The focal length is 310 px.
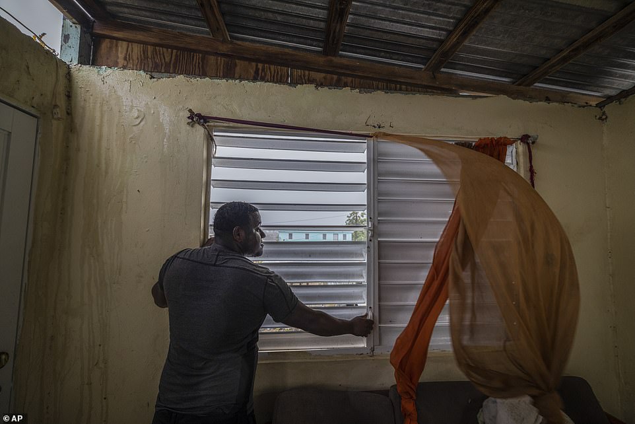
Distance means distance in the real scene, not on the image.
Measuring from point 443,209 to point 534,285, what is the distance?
739 mm

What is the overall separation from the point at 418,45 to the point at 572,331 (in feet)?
5.44

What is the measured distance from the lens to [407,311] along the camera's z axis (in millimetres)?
1834

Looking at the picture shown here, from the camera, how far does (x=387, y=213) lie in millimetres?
1894

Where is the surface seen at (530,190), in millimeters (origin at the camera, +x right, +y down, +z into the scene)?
(968, -98, 1388)

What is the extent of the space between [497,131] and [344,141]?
1.02 m

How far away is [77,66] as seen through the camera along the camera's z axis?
5.80 feet

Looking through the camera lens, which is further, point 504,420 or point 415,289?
point 415,289

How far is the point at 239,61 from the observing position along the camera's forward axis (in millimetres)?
2016

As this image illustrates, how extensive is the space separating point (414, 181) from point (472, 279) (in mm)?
831

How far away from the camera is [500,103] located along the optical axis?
2043 millimetres

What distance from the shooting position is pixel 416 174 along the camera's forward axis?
1941 millimetres

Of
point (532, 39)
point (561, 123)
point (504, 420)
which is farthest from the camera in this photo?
point (561, 123)

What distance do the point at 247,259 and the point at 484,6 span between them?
165 cm

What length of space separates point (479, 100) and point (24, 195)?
8.78ft

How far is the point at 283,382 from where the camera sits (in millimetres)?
1737

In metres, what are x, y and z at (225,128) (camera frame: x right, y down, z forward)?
(-0.56, -0.50, 1.84)

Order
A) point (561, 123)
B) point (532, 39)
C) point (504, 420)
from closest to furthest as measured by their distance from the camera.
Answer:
1. point (504, 420)
2. point (532, 39)
3. point (561, 123)

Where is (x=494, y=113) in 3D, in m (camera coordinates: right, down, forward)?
(1.17, -0.65, 2.03)

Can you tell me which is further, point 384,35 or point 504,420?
point 384,35

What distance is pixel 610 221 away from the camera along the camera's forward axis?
6.68ft

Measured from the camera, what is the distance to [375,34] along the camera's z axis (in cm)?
176
